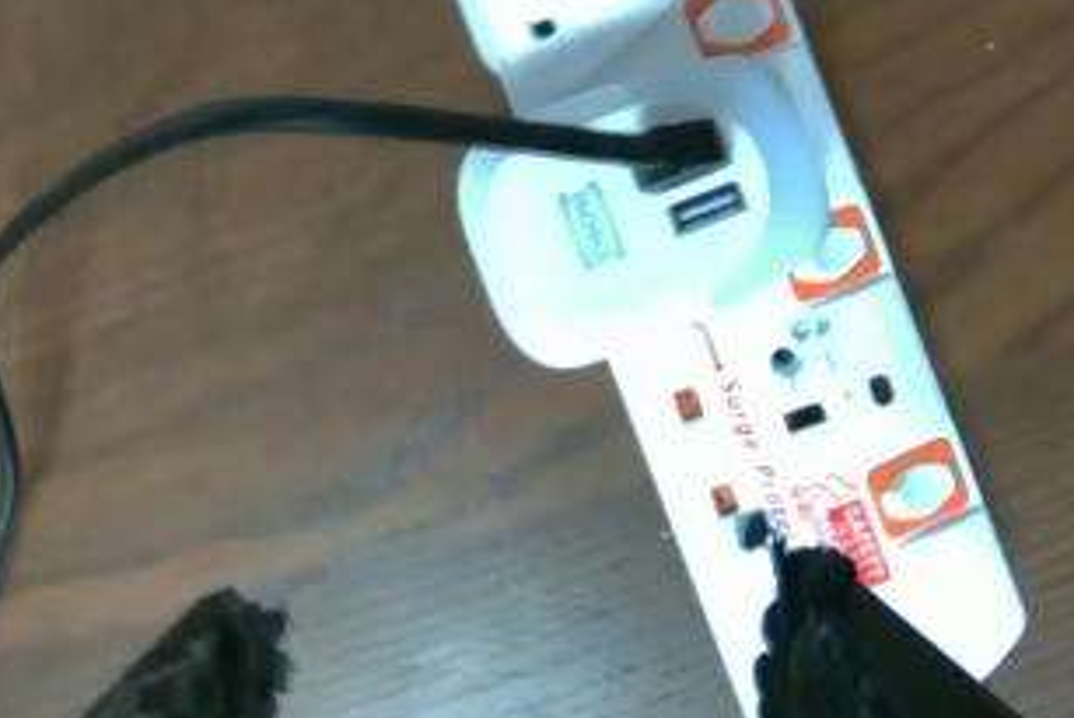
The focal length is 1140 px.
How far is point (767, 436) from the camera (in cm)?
24.5
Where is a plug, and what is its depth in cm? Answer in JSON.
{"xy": [610, 246], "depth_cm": 21.6}
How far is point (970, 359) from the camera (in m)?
0.264
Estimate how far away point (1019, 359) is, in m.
0.262
